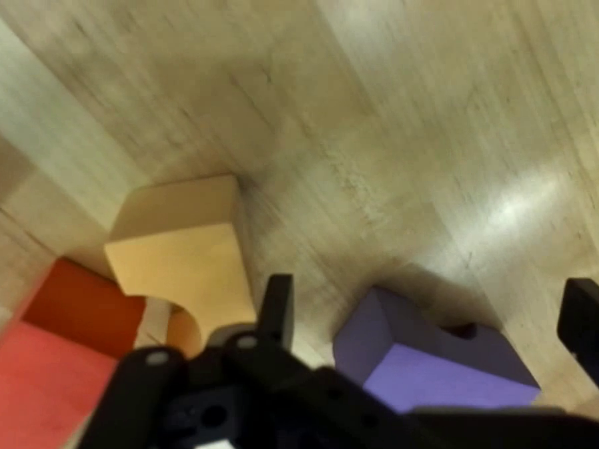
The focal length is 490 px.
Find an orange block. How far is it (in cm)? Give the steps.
Pixel: (192, 266)
Endpoints: (115, 276), (242, 258)
Apparent size = sqrt((242 - 115)**2 + (276 - 258)**2) = 128 px
Physical size ~ 3.7 cm
Distance from the camera = focal length * physical size / apparent size = 490 * 3.7 / 128 = 14.2 cm
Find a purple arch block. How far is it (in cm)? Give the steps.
Pixel: (445, 380)
Endpoints: (339, 330), (532, 402)
Apparent size = sqrt((532 - 339)**2 + (402 - 330)**2) = 206 px
Physical size ~ 8.6 cm
Distance from the camera = focal length * physical size / apparent size = 490 * 8.6 / 206 = 20.5 cm
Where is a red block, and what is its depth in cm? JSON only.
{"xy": [26, 407], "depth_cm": 16.4}
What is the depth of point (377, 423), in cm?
8.2
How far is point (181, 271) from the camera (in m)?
0.147
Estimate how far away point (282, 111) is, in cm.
16.5
